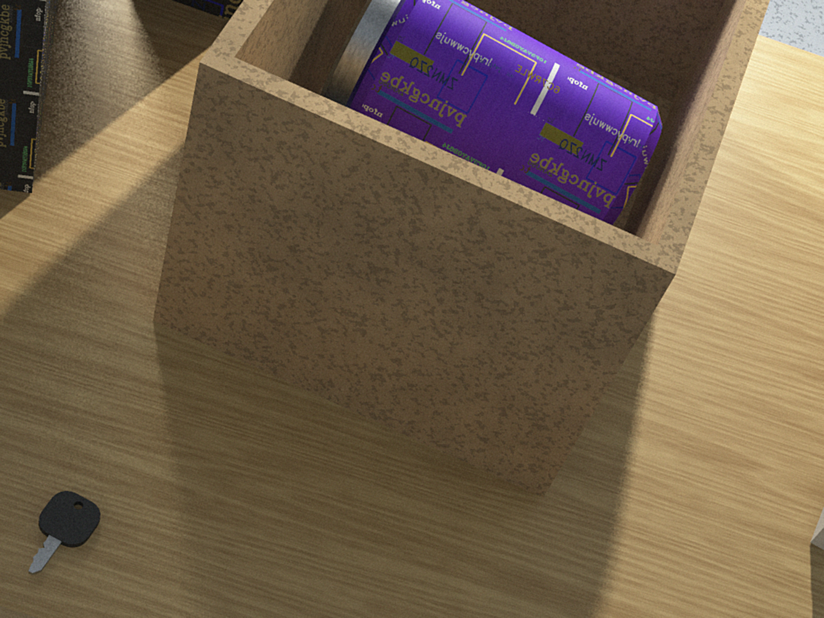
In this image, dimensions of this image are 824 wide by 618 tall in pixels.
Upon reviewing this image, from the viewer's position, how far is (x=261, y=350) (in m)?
0.726

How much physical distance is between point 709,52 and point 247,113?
0.929ft

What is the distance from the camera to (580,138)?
0.707 meters

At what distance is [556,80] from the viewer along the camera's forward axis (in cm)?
71.2

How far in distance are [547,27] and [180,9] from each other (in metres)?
0.209

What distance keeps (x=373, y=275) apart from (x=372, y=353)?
0.051 meters

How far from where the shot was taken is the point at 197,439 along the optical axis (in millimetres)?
706

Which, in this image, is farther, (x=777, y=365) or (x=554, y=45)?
(x=554, y=45)

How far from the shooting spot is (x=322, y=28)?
2.547 ft

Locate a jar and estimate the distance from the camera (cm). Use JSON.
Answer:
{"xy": [496, 100], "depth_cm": 70.5}

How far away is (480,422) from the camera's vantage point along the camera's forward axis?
707 mm

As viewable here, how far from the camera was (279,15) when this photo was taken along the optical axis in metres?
0.663

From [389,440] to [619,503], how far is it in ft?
0.367

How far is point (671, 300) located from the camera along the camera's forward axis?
0.824 metres

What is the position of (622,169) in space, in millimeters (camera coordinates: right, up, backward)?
(94, 63, -708)

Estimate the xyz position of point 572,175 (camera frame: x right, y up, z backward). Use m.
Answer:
(0.072, 0.060, -0.709)

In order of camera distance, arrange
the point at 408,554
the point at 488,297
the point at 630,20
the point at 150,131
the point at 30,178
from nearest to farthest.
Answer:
the point at 488,297, the point at 408,554, the point at 30,178, the point at 150,131, the point at 630,20

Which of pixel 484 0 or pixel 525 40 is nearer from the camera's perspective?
pixel 525 40
